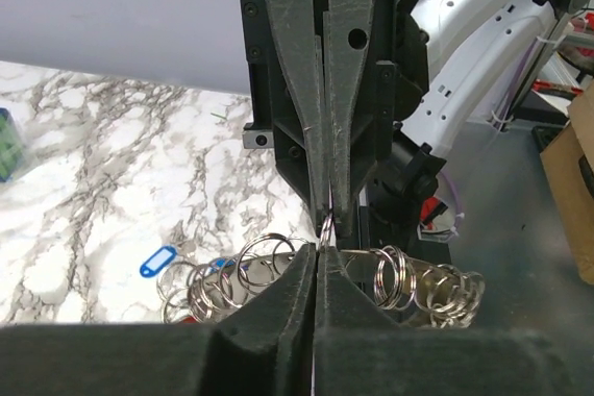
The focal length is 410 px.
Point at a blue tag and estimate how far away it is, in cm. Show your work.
Position in the image: (163, 257)
Edge pixels: (143, 275), (173, 248)
Apparent span = sqrt((173 - 143)^2 + (275 - 248)^2) = 40 px
Physical span: about 4.6 cm
Depth = focal length * physical span / apparent span = 410 * 4.6 / 40 = 47.1 cm
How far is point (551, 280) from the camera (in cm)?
58.0
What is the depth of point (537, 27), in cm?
42.3
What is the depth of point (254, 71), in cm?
20.1
